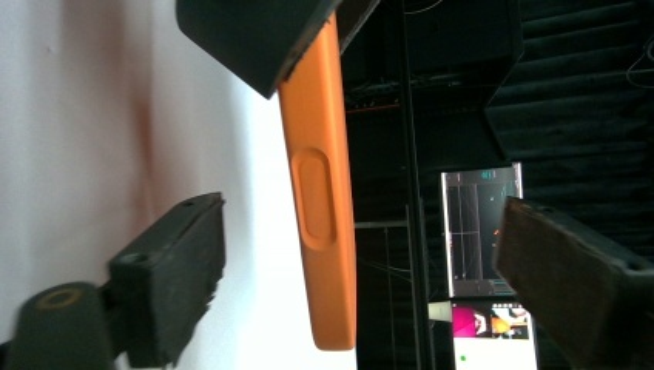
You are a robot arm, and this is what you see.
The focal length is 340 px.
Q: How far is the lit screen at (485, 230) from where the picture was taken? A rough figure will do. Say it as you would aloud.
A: One hundred thirty-four centimetres
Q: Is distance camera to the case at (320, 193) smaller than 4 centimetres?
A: No
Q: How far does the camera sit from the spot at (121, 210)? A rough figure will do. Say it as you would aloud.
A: Twelve centimetres
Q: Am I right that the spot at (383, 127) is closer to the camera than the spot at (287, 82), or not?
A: No
